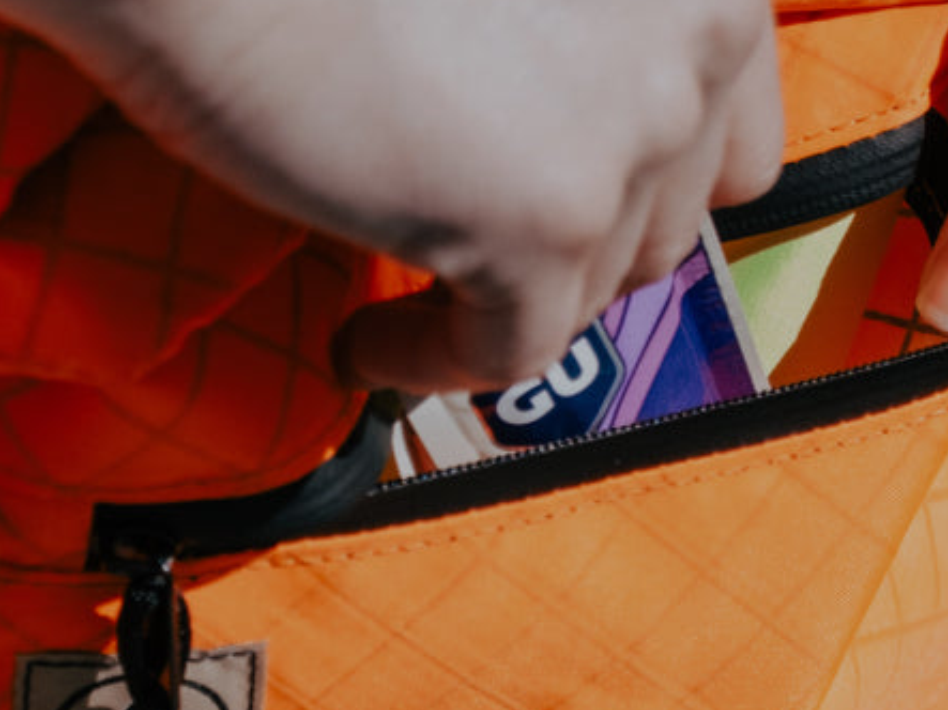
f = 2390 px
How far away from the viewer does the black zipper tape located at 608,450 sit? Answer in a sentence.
The camera is separated from the black zipper tape located at 608,450 by 39.3cm.
